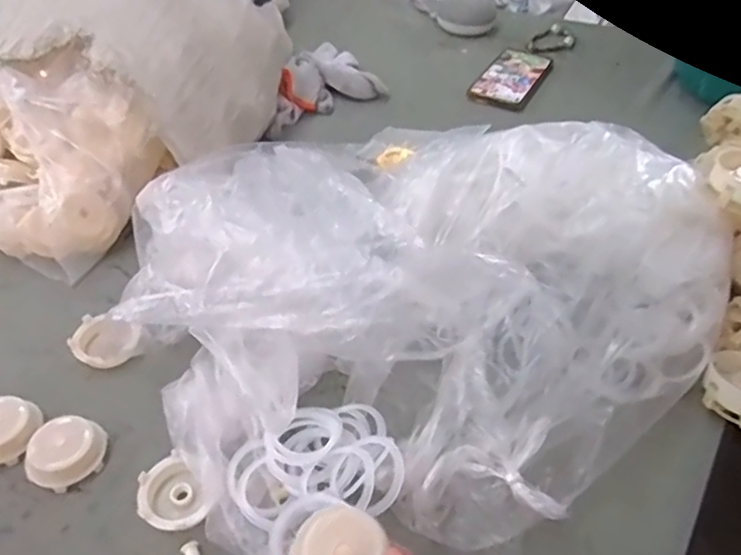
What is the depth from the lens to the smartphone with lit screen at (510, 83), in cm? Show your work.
Edge pixels: (467, 94), (552, 61)
Actual size across the line of sight ≈ 13.0 cm
Size in the image = sqrt((552 - 467)^2 + (94 - 61)^2) = 91 px
Focal length ≈ 620 px
Distance = focal length * actual size / size in the image = 620 * 13.0 / 91 = 88.6 cm
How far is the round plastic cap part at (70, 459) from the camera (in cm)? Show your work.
Edge pixels: (25, 453), (105, 453)
Actual size across the line of sight ≈ 5.7 cm
Size in the image = 105 - 25 = 80 px
Distance = focal length * actual size / size in the image = 620 * 5.7 / 80 = 44.2 cm
